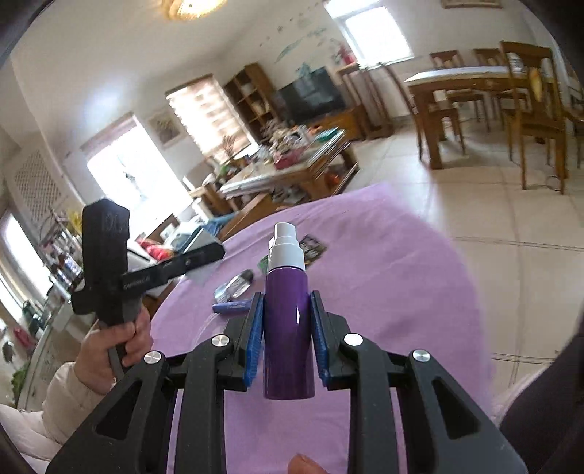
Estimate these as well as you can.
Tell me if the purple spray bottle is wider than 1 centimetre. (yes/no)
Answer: yes
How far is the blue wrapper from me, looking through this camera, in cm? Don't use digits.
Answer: thirty-three centimetres
